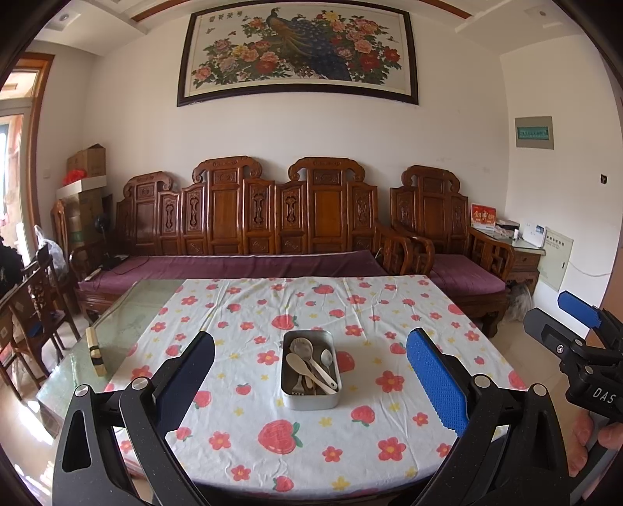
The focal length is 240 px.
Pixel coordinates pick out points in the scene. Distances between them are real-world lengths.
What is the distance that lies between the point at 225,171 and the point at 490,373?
1.758m

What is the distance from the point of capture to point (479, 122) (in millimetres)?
1379

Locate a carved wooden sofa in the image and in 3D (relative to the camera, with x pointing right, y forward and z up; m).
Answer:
(249,218), at (-0.412, 1.557, 0.313)

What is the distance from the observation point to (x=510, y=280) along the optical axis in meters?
1.265

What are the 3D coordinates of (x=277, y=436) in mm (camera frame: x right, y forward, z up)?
(-64, 361, -321)

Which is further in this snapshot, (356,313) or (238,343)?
(356,313)

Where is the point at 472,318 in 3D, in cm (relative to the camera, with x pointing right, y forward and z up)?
(103.6, 125.4, -34.3)

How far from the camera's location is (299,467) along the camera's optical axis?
0.302 m

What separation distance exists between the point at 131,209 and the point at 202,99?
1017 mm

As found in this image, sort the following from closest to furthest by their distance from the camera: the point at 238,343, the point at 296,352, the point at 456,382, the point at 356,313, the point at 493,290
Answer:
the point at 456,382, the point at 296,352, the point at 238,343, the point at 356,313, the point at 493,290

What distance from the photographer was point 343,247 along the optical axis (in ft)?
5.273

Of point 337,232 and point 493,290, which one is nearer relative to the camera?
point 493,290

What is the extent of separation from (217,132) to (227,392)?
1.630 metres

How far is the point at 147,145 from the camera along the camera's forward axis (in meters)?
1.395

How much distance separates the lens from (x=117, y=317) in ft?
2.138

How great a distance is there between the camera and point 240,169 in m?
1.491

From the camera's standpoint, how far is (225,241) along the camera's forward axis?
157.4 centimetres

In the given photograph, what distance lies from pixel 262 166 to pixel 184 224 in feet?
2.278
